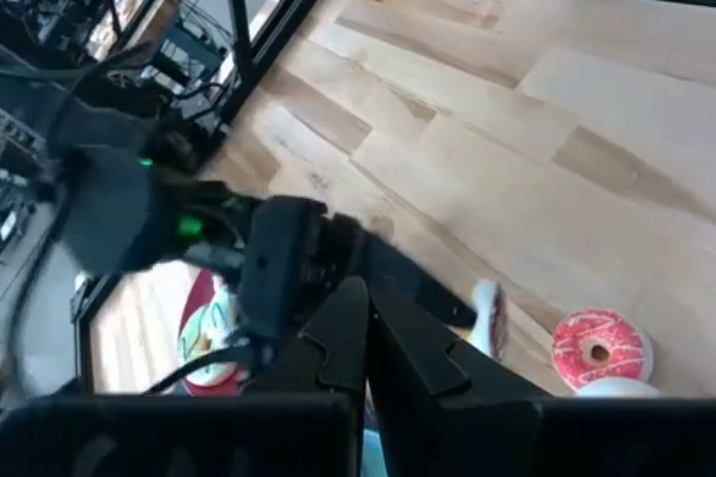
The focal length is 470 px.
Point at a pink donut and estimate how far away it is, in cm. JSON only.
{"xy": [602, 348], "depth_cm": 25.3}
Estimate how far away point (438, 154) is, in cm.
41.2
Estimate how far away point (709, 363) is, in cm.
23.0
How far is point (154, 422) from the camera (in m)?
0.034
